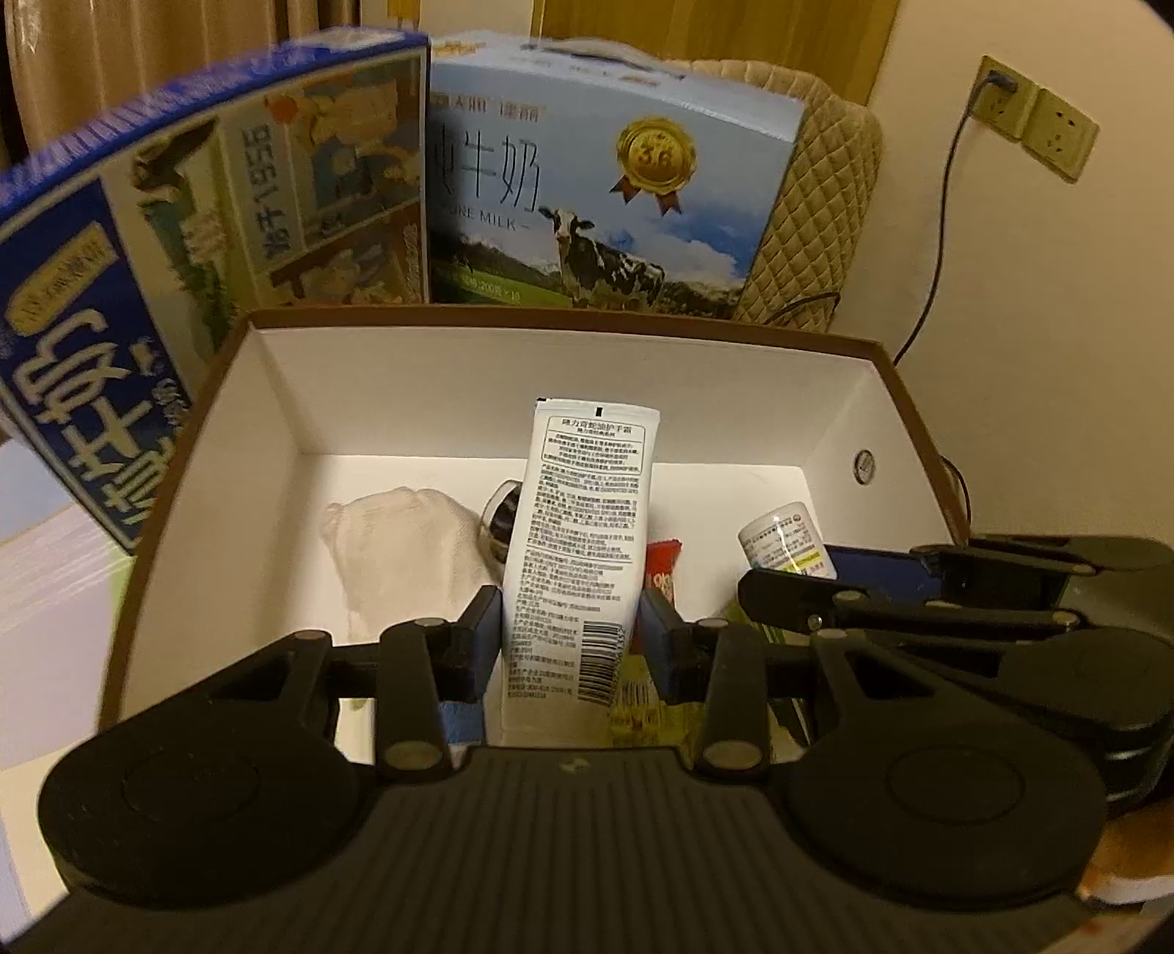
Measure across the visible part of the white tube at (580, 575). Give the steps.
True size ≈ 4.0 cm
Edges: (505, 568), (641, 582)
Size in the image = √((641 − 505)² + (582 − 568)²) = 137 px
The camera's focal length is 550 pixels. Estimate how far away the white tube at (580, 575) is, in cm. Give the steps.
Distance = focal length × true size ÷ size in the image = 550 × 4.0 ÷ 137 = 16.1 cm
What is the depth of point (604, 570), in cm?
15.8
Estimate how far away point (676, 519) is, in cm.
32.4
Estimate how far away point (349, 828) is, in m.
0.045
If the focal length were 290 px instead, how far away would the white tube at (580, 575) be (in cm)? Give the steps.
Distance = focal length × true size ÷ size in the image = 290 × 4.0 ÷ 137 = 8.5 cm
